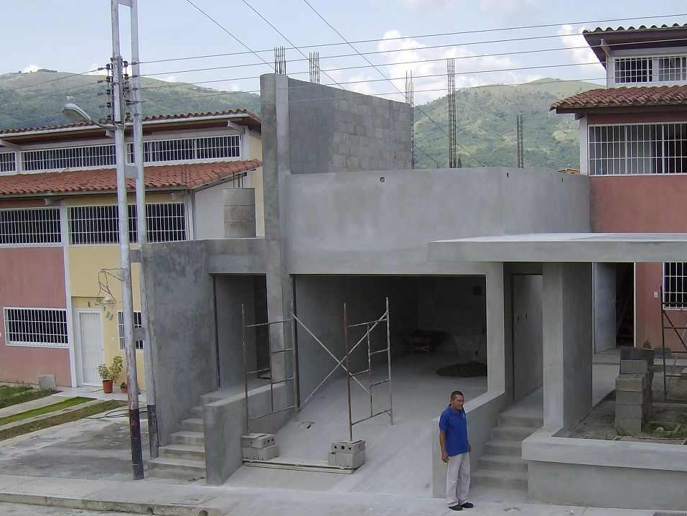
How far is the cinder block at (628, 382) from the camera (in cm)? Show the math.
Opposite edges: (616, 382), (645, 382)
True size ~ 39.7 cm
Size in the image = 645 - 616 = 29 px
Focal length ~ 950 px
Depth = focal length * true size / size in the image = 950 * 39.7 / 29 = 1300.5 cm
